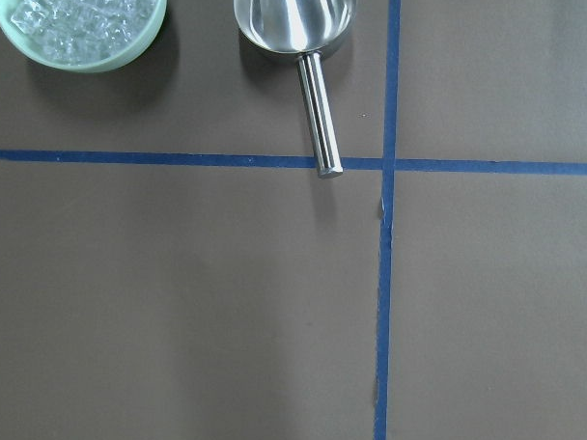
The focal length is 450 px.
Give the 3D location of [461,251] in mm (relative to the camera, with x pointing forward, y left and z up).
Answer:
(372, -141, -26)

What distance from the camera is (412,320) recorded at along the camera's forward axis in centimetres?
37.4

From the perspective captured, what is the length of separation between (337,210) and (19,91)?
29.9cm

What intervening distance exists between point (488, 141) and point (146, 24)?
29.2 cm

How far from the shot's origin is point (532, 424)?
0.368 m

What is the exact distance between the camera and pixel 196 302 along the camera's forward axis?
38.3cm

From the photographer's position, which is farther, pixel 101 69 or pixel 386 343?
pixel 386 343

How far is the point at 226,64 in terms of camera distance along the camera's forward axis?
384mm

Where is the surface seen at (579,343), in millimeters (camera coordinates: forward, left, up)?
(367, -236, -103)

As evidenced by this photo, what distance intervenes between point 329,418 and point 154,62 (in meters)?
0.340

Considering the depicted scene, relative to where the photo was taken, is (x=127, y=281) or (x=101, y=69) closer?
(x=101, y=69)

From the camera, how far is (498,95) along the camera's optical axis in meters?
0.372

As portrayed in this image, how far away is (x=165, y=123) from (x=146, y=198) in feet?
0.221

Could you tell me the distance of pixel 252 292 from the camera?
381 millimetres

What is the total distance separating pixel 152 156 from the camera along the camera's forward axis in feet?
1.269

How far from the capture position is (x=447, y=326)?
1.222 ft

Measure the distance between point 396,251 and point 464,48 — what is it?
7.09 inches

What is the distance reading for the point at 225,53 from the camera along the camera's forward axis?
1.262ft

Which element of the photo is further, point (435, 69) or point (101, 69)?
point (435, 69)

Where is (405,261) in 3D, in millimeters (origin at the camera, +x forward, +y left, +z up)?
(375, -94, -35)

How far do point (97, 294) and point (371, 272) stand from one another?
23.6 cm
